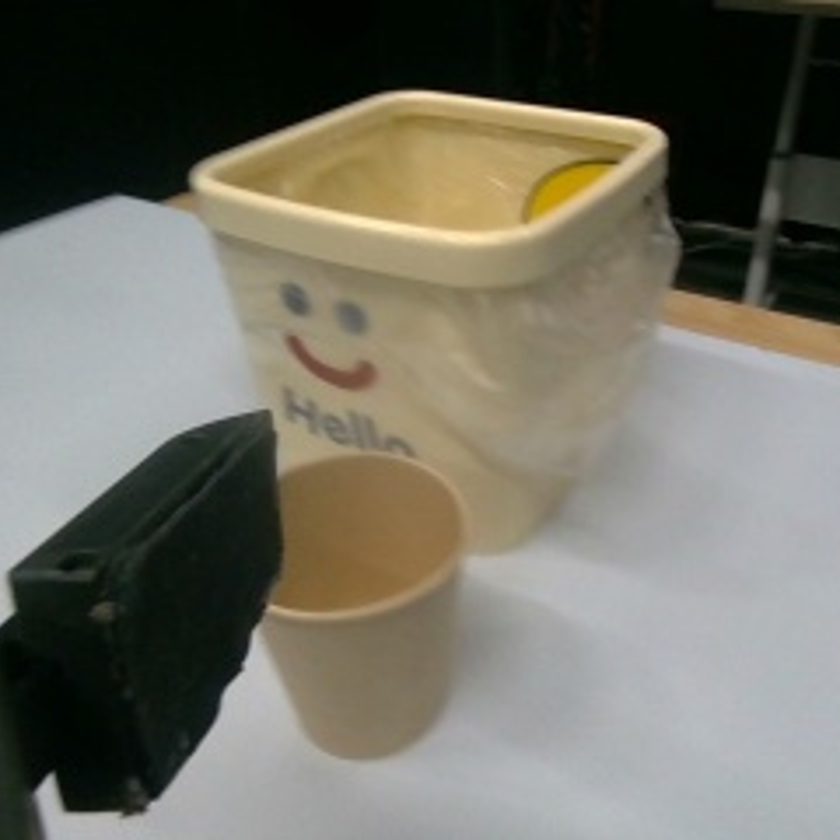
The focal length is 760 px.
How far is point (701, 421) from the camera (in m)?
0.416
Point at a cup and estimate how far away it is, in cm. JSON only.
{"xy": [358, 621], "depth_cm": 20.1}
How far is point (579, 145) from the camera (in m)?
0.365
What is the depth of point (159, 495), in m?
0.072
